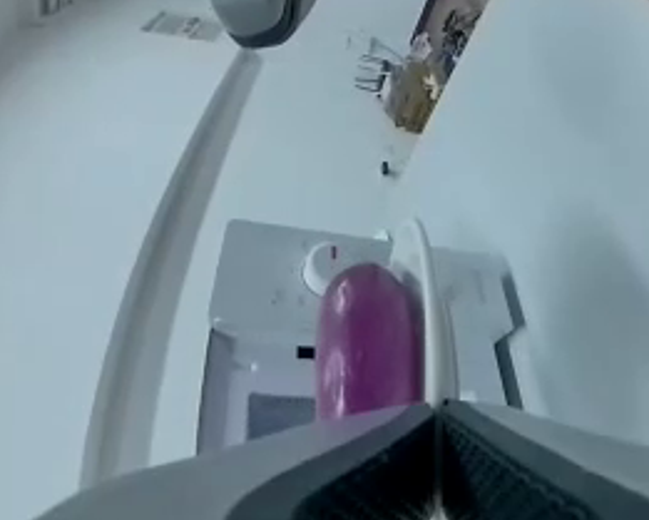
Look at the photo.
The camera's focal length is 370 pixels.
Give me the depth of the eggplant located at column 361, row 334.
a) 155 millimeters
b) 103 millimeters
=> a
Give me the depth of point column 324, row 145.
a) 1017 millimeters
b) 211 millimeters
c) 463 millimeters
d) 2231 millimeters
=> d
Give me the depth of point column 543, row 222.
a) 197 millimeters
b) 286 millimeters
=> b
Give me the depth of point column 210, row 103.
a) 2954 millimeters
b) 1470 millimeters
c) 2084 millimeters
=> c
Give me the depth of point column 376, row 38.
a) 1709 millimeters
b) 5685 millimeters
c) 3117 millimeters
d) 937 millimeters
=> c
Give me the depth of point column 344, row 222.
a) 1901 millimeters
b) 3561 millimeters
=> a
